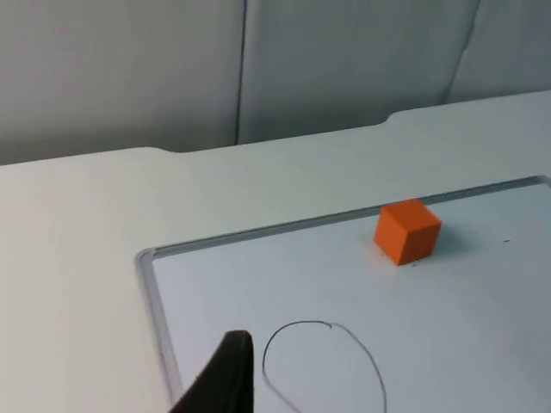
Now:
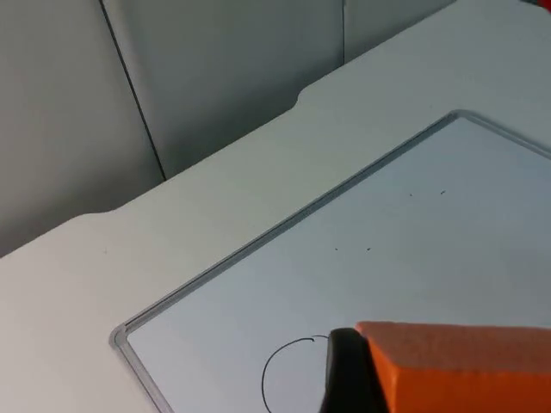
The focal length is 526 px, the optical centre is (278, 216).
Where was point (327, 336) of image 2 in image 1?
[344, 328]
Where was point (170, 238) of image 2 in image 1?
[224, 193]
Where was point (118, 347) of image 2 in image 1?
[141, 265]
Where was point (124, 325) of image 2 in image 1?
[154, 249]
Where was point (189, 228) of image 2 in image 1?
[244, 191]
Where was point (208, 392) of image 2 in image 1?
[210, 335]
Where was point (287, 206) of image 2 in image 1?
[344, 203]
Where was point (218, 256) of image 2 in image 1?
[262, 223]
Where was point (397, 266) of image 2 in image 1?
[436, 291]
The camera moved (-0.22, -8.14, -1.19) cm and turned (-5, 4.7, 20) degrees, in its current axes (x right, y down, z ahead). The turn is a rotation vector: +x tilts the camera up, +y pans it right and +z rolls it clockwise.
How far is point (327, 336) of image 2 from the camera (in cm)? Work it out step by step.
In image 1: (344, 328)
Lens distortion: small
Corrected for the turn = (344, 328) rotated by (5, -4.7, -20) degrees = (326, 260)
Disparity in y = 260 − 336 = -76 px
Pixels from centre = 260 − 216 = 44 px
Depth = (focal length × move down − pixels from centre × move ahead) ÷ disparity = (526 × (-8.14) − 44 × (-1.19)) ÷ (-76) = (-4281.64 − (-52.36)) ÷ (-76) = -4229.28 ÷ (-76) = 55.6 cm
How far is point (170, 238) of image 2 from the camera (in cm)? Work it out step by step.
In image 1: (224, 193)
Lens distortion: small
Corrected for the turn = (224, 193) rotated by (5, -4.7, -20) degrees = (168, 175)
Disparity in y = 175 − 238 = -63 px
Pixels from centre = 175 − 216 = -41 px
Depth = (focal length × move down − pixels from centre × move ahead) ÷ disparity = (526 × (-8.14) − (-41) × (-1.19)) ÷ (-63) = (-4281.64 − 48.79) ÷ (-63) = -4330.43 ÷ (-63) = 68.7 cm
